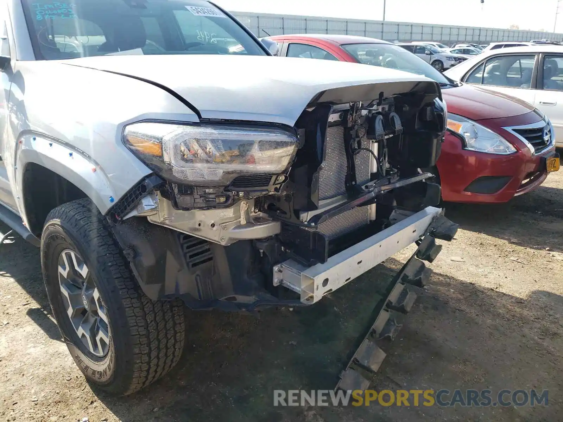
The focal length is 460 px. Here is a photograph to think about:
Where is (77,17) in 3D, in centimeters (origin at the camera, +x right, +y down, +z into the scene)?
(-121, -115, 274)

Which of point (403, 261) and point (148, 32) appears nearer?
point (148, 32)

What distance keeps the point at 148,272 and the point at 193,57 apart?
1.26 metres

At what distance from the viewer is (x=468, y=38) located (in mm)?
53312

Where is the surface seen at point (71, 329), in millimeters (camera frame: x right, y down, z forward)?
(-1163, 657, 2549)

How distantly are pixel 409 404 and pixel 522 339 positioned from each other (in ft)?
3.21

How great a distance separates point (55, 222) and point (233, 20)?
7.61 ft

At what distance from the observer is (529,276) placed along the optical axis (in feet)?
11.6

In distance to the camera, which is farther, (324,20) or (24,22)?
(324,20)

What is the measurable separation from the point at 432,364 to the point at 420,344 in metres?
0.19

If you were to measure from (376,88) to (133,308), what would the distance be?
4.86 ft

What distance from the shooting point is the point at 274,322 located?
296 cm

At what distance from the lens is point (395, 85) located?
226 cm

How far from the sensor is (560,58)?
20.3ft

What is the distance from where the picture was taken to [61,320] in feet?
8.48

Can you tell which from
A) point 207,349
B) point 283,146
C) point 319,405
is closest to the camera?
point 283,146

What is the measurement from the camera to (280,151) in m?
1.79

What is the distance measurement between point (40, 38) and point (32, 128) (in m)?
0.66

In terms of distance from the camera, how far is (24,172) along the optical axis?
250 centimetres

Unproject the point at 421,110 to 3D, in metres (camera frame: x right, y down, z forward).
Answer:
(0.79, -0.56, 2.58)

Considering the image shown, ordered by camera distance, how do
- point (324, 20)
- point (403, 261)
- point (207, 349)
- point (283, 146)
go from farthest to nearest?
point (324, 20) > point (403, 261) > point (207, 349) > point (283, 146)

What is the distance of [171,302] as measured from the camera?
215cm
